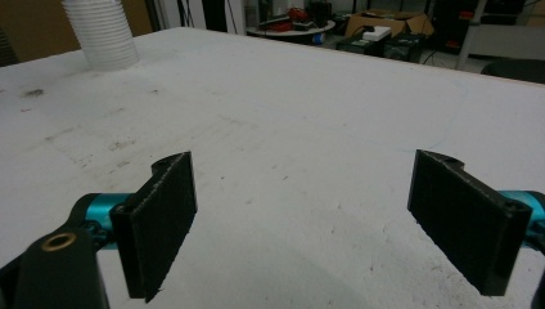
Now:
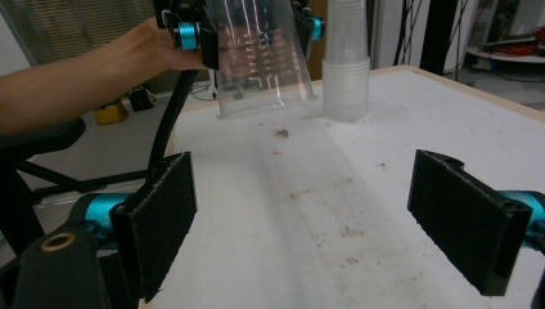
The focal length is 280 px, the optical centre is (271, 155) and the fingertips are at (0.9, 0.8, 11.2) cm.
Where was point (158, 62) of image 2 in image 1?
out of view
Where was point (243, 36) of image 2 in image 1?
out of view
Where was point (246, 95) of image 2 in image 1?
out of view
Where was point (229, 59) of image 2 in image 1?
out of view
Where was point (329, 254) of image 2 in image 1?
[97, 168]
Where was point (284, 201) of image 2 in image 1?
[38, 145]
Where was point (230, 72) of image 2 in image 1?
out of view
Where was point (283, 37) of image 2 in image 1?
out of view
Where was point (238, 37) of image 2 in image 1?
out of view
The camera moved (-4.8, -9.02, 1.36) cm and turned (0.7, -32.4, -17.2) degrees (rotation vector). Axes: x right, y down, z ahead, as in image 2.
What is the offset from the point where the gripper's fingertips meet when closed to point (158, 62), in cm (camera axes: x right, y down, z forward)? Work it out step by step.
Match in image 1: out of view, so can't triangulate
Estimated depth ≈ 31.2 cm
Right of the camera = (x - centre x) · depth / focal length = (158 - 271) · 31.2 / 280 = -12.6 cm
Down from the camera = (y - centre y) · depth / focal length = (62 - 155) · 31.2 / 280 = -10.4 cm
From the fingertips = (right, down, depth) - fingertips = (-12.6, -10.4, 31.2) - (0.9, 0.8, 11.2) = (-13.5, -11.2, 20.0) cm
If I closed now, would that point be between the fingertips? no
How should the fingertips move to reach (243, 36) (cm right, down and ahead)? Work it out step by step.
Match in image 1: out of view, so can't triangulate
Estimated depth ≈ 16.9 cm
Right of the camera = (x - centre x) · depth / focal length = (243 - 271) · 16.9 / 280 = -1.7 cm
Down from the camera = (y - centre y) · depth / focal length = (36 - 155) · 16.9 / 280 = -7.2 cm
From the fingertips = (right, down, depth) - fingertips = (-1.7, -7.2, 16.9) - (0.9, 0.8, 11.2) = (-2.6, -8.0, 5.7) cm
If I closed now, would that point be between the fingertips? no
